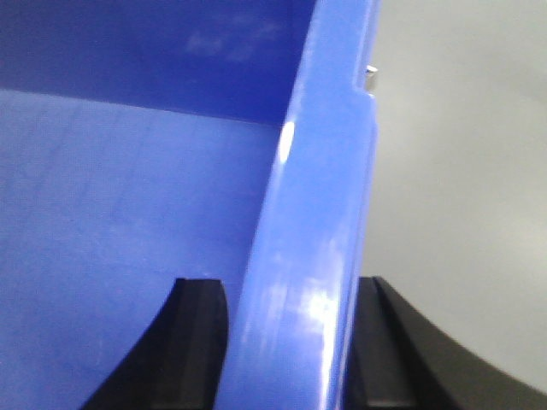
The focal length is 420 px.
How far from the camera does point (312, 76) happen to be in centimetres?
11.0

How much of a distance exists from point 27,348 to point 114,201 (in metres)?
0.098

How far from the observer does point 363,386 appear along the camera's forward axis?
0.077 meters

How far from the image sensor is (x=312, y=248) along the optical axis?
95 mm

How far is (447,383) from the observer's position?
6.6 cm

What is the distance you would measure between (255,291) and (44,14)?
0.752 ft

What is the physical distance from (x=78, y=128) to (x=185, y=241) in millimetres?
123

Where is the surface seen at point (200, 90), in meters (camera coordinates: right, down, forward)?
(-0.049, -0.066, 0.279)

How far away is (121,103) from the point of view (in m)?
0.310

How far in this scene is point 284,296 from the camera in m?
0.089

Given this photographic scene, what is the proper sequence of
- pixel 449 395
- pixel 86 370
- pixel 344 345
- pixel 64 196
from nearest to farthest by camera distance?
pixel 449 395 < pixel 344 345 < pixel 86 370 < pixel 64 196

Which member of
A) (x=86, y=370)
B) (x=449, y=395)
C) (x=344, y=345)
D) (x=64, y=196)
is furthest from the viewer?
(x=64, y=196)

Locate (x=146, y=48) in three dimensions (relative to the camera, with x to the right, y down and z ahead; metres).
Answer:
(-0.074, -0.082, 0.244)

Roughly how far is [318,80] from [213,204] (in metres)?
0.182

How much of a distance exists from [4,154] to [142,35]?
0.147 m

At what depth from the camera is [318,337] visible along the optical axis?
0.084m

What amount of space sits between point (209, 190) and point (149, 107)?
0.080 m

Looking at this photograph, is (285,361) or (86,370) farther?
(86,370)

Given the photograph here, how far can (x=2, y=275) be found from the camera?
246mm

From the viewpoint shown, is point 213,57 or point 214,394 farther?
point 213,57

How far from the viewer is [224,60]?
247 mm

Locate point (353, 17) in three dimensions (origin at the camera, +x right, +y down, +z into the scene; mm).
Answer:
(22, -50, 123)

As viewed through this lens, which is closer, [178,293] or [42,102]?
[178,293]
